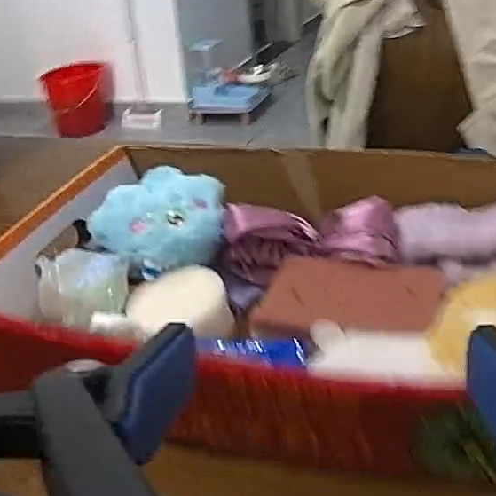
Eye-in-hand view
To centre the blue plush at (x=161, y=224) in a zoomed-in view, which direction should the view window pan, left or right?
left
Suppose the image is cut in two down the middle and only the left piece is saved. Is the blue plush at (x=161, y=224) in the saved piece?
yes
